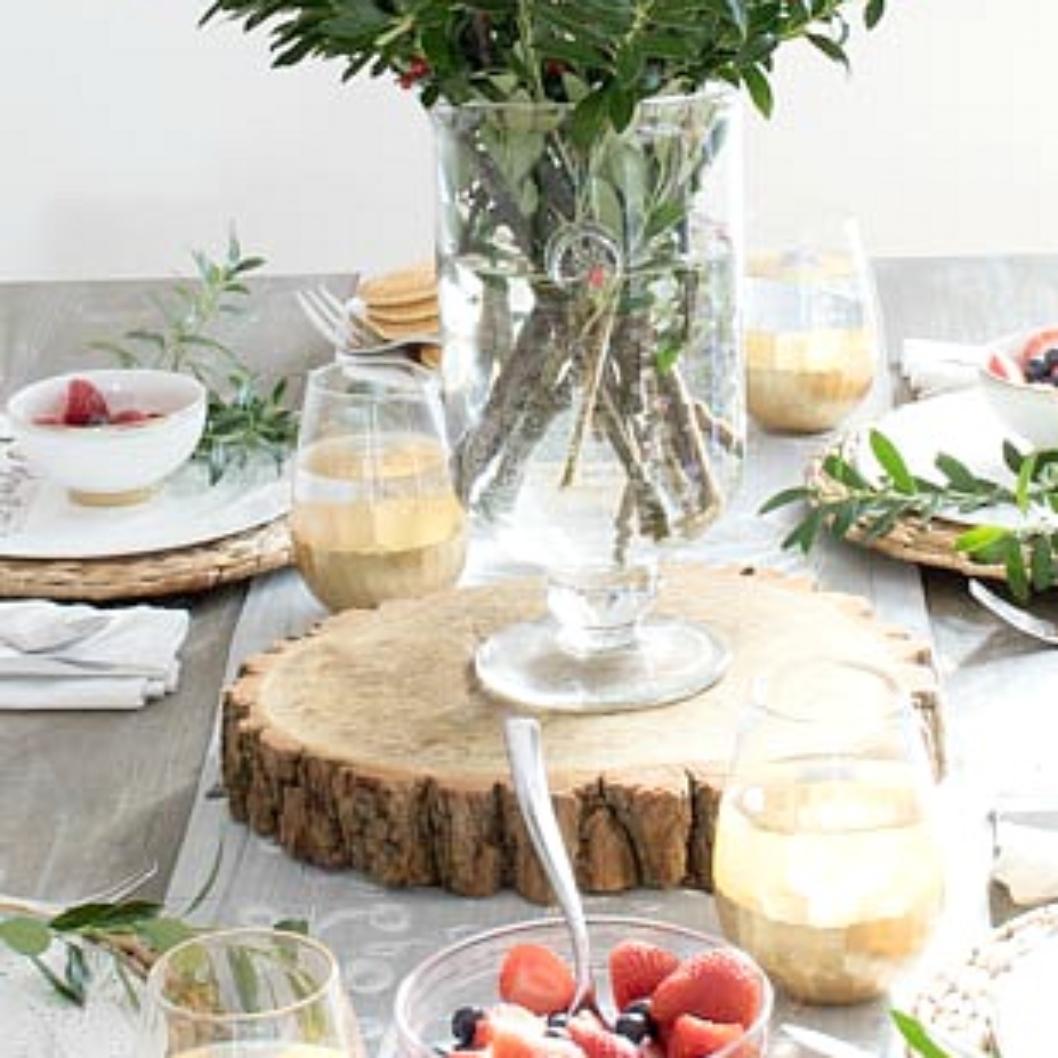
Okay, and how long is the clear glass vase, in m?
Probably 0.32 metres.
Please work out how wide the clear glass vase is. [m]
I'd put it at 0.16 metres.
